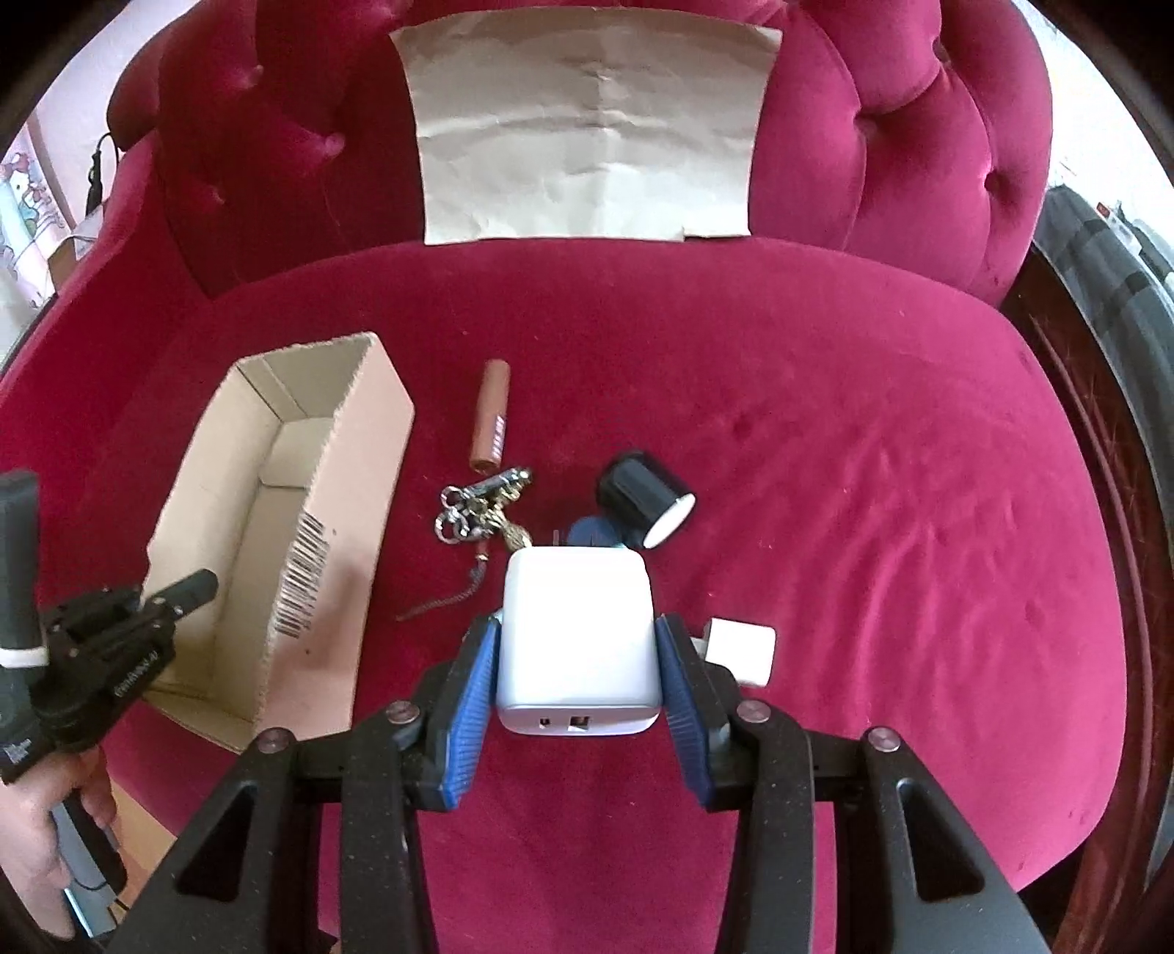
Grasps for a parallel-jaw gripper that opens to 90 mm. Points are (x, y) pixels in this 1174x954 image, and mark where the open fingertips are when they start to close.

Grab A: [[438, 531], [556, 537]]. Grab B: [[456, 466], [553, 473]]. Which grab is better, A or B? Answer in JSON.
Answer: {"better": "B", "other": "slips"}

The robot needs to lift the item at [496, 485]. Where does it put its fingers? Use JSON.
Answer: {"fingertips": [[459, 445], [525, 450]]}

